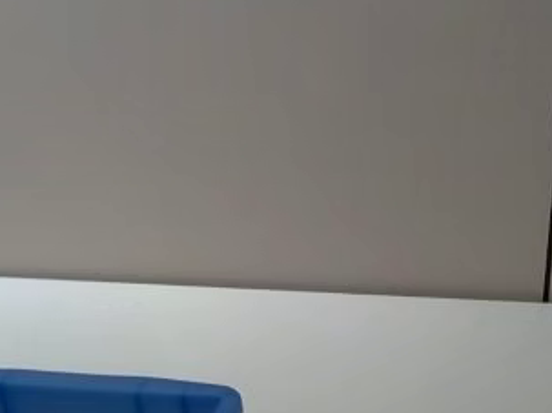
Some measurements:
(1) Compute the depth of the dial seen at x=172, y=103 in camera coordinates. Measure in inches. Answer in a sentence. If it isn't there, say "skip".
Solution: skip
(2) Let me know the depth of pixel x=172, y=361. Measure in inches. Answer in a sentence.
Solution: That's 19.7 inches.
